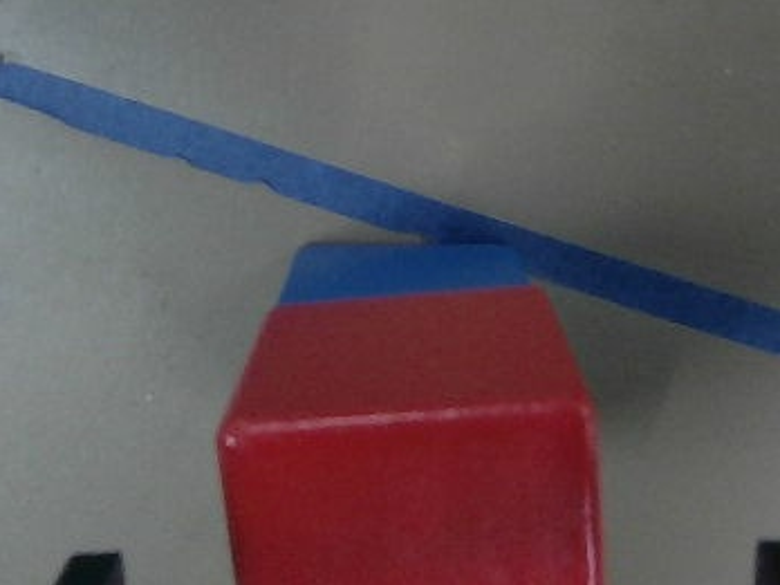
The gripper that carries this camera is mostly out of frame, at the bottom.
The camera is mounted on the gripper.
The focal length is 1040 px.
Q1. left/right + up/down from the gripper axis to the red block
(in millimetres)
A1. left: 5 mm / up: 28 mm

